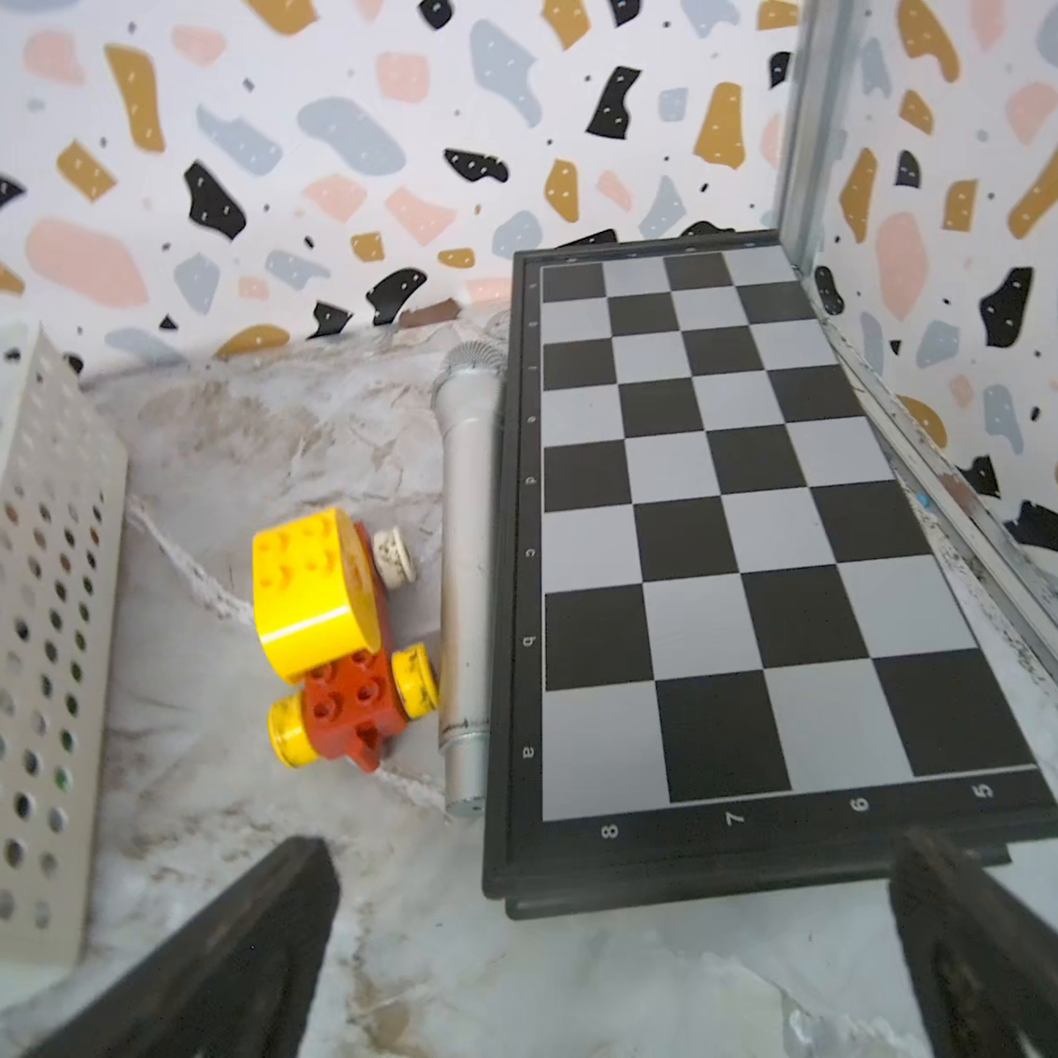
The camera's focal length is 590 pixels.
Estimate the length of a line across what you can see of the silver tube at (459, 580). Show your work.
True span: about 22.4 cm
Edges: (450, 812), (470, 341)
Span in pixels = sqrt((470 - 450)^2 + (812 - 341)^2) = 471 px
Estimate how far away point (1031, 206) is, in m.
0.300
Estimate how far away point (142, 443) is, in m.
0.365
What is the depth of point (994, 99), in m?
0.306
